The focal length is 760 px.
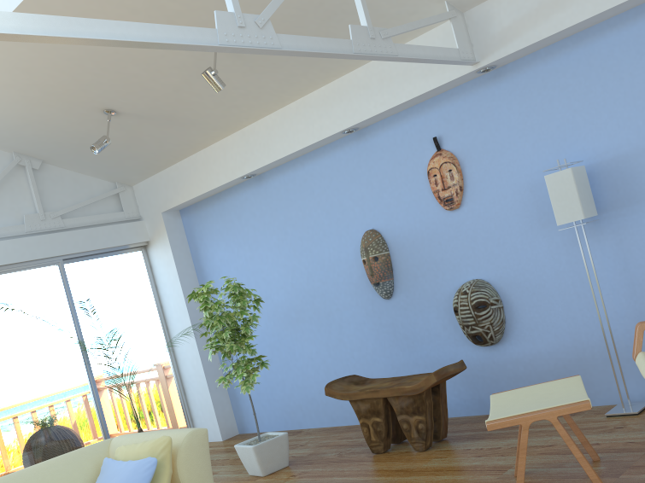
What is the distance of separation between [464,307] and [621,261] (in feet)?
3.49

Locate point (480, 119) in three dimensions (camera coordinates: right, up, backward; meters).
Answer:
(1.02, 0.79, -4.88)

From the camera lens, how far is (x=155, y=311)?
24.1 ft

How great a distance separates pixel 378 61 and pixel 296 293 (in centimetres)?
211

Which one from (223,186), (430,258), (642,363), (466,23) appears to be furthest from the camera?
(223,186)

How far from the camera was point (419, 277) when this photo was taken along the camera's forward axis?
541 centimetres

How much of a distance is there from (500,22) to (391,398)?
7.83 feet

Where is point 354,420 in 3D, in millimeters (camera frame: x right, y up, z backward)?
(256, -1450, -6078)

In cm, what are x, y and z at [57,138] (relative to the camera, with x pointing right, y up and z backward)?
(-218, 85, -643)

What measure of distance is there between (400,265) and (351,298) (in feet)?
1.90

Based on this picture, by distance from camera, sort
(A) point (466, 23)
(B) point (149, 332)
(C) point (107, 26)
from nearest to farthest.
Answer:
1. (C) point (107, 26)
2. (A) point (466, 23)
3. (B) point (149, 332)

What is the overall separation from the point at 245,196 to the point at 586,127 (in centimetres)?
313

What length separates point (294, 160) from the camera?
241 inches

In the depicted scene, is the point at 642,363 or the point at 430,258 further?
the point at 430,258

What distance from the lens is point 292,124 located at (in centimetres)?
579

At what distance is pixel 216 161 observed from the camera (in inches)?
255

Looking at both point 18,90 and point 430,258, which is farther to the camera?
point 18,90

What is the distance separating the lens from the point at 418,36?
488 cm

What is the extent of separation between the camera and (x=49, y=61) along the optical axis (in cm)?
528

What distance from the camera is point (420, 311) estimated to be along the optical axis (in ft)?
17.9

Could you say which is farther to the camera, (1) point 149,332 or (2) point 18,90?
(1) point 149,332

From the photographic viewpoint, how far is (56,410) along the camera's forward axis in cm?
644

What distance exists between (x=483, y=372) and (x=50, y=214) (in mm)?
4012
